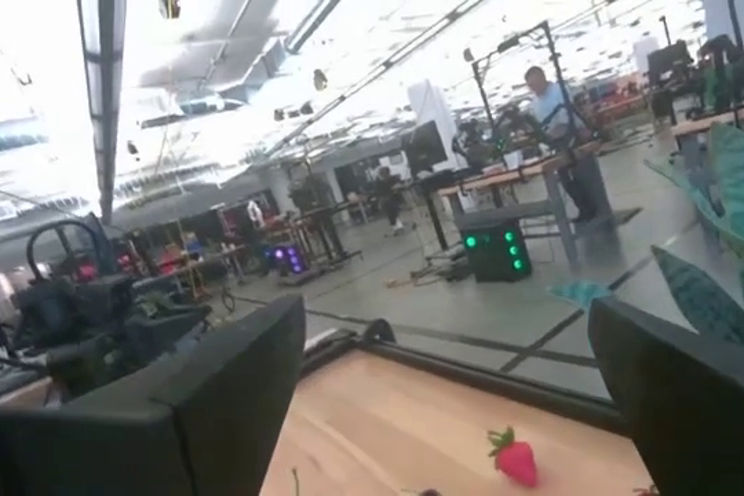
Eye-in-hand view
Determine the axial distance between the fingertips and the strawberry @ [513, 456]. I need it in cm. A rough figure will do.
Roughly 19 centimeters

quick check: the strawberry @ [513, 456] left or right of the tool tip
Right

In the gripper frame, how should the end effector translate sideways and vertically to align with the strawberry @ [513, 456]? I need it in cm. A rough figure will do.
Right 7 centimeters; down 24 centimeters

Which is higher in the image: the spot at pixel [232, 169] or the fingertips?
The spot at pixel [232, 169]

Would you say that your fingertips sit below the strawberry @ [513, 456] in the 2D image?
No

